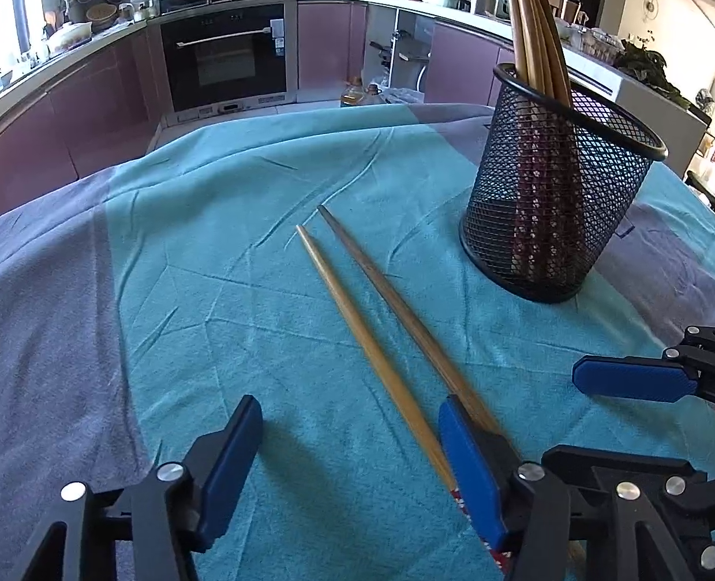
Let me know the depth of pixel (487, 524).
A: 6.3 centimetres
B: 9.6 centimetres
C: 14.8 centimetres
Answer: A
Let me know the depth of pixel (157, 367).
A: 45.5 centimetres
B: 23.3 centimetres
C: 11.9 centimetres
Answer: C
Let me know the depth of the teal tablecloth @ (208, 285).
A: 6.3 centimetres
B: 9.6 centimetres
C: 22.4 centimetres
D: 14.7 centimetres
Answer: D
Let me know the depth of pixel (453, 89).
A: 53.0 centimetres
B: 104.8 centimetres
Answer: B
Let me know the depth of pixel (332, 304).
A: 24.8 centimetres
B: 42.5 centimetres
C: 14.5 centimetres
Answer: C
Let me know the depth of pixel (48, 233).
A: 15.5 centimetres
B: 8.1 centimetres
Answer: A
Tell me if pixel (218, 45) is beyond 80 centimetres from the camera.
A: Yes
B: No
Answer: A
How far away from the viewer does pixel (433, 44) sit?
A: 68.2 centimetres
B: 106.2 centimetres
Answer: B
